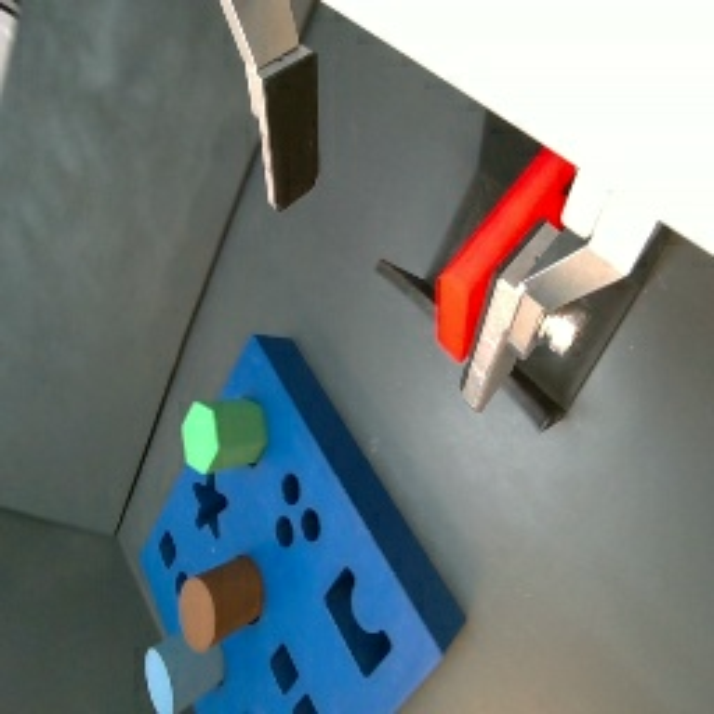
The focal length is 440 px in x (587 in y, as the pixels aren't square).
range offset pixel (269, 238) behind pixel (673, 612) ... 17 centimeters.
far object pixel (182, 207) vs pixel (366, 676) ... Pixel (182, 207).
range to pixel (676, 570) ... 25 centimeters.
which nearer pixel (695, 199) or pixel (612, 642) ... Pixel (695, 199).
line length pixel (182, 207) to pixel (269, 238) ... 9 centimeters.
